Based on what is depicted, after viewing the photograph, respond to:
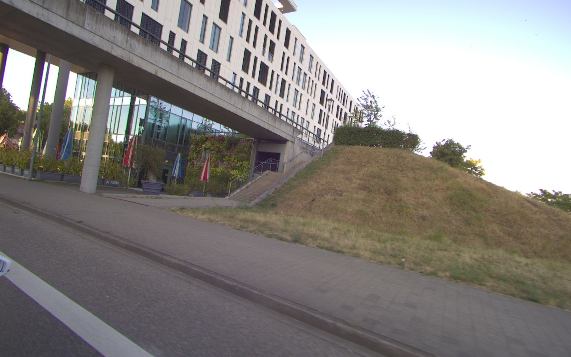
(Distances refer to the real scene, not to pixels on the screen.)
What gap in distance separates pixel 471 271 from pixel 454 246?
496 cm

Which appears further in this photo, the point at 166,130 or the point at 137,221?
the point at 166,130

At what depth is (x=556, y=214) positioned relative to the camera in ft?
44.6

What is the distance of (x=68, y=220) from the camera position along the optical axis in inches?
259

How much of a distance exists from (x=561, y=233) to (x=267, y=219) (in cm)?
1230

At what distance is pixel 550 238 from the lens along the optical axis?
474 inches

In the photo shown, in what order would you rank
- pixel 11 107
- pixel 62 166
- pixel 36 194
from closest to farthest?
1. pixel 36 194
2. pixel 62 166
3. pixel 11 107

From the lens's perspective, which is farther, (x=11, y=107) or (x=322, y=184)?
(x=11, y=107)

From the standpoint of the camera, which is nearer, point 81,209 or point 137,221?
point 137,221

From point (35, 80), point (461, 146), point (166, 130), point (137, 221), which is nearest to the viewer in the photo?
point (137, 221)

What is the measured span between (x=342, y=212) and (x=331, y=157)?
309 inches

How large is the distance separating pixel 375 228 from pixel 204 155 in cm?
2064

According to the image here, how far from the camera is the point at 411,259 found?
699 cm

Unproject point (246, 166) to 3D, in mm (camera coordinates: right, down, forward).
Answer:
(-3521, -1711, 25826)

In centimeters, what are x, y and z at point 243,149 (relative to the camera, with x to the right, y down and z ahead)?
(-392, -318, 2638)

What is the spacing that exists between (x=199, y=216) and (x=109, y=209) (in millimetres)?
2607

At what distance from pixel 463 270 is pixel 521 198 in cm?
1201

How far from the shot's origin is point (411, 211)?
1441 cm

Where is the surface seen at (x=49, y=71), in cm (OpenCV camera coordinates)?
(-1257, -585, 1556)

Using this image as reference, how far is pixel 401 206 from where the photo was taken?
1464 cm

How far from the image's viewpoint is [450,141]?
2373cm

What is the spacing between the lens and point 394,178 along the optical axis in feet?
58.8

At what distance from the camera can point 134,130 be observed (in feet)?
85.6
